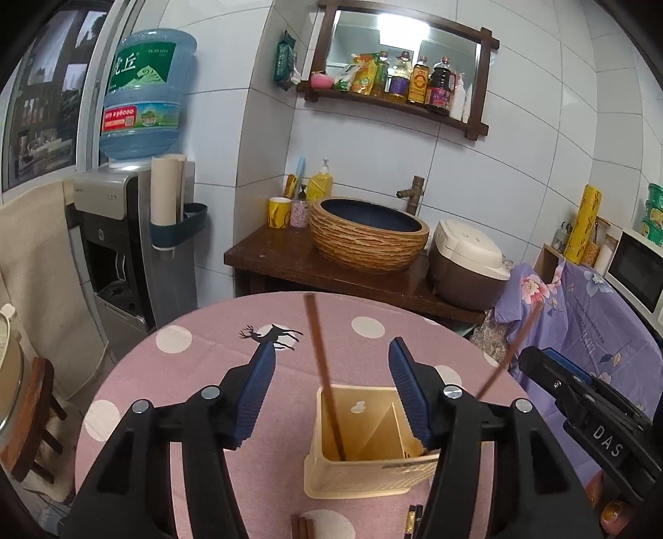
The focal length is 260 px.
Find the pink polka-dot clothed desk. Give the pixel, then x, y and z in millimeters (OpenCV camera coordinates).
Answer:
(199, 373), at (-206, 148, 337)

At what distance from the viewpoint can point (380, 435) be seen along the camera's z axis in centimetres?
21.3

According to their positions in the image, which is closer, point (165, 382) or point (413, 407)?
point (413, 407)

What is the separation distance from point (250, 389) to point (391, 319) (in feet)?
1.669

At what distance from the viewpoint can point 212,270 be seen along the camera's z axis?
0.818 meters

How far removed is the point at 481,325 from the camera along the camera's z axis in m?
0.664

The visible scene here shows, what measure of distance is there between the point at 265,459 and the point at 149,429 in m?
0.267

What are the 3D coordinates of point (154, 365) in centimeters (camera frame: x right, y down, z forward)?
(-28.6, 14.1, 31.9)

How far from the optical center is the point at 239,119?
0.576 meters

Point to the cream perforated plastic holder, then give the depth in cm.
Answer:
[369, 468], 14.5 cm

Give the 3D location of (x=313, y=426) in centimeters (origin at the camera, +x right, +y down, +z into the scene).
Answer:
(-2.5, 20.1, 30.4)

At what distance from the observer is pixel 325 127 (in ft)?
2.974

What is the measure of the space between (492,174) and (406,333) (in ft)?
2.752

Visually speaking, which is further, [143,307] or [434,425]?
[143,307]

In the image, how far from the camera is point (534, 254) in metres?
0.968

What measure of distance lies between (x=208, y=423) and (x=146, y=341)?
0.421 m

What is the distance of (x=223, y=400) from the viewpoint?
71 mm

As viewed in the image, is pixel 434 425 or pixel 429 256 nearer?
pixel 434 425

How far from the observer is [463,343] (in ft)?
1.689
